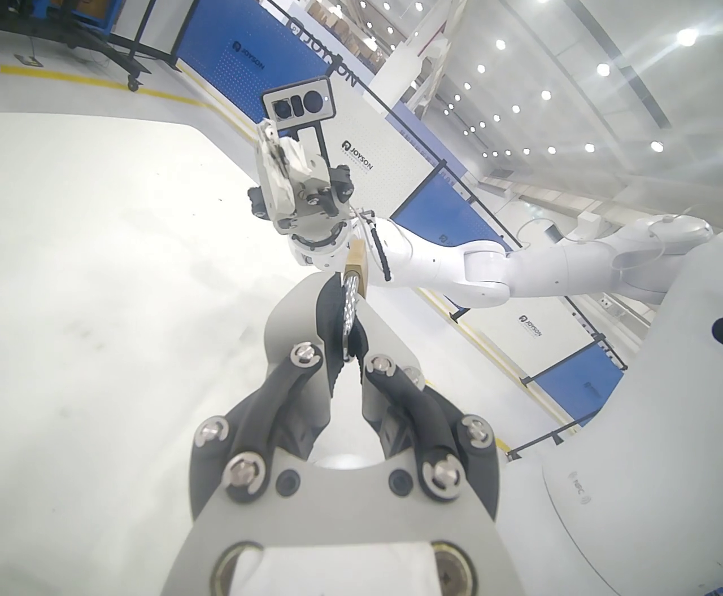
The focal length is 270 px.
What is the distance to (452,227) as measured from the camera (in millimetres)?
3074

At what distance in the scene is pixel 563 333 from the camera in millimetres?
3426

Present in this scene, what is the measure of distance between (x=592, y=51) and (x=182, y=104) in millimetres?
5778

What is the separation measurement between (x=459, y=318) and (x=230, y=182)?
11.429ft

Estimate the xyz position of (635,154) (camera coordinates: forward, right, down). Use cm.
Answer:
(426.6, 497.7, -251.0)

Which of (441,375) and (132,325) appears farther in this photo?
(441,375)

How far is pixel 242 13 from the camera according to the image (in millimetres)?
2442

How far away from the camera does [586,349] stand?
3436mm

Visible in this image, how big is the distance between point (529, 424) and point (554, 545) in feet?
11.226

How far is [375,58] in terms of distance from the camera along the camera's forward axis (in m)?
5.700

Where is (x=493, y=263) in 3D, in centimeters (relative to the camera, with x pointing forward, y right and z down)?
(47.7, 25.4, -6.2)

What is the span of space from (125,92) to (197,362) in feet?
8.566

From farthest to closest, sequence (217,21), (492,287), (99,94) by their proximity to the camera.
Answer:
(217,21) > (99,94) > (492,287)

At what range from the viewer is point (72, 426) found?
0.637 ft

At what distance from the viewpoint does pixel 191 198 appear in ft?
1.590

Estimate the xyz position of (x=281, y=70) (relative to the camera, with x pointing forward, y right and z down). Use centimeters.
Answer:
(265.0, -71.7, -231.9)

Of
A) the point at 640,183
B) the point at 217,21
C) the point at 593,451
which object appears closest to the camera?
the point at 593,451

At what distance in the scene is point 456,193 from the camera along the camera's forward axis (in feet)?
9.527

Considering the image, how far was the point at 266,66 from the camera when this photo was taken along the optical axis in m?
2.647

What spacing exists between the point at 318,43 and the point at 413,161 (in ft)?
4.807

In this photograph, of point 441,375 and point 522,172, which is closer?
point 441,375

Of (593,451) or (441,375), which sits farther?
(441,375)

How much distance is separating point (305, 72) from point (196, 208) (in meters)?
3.018
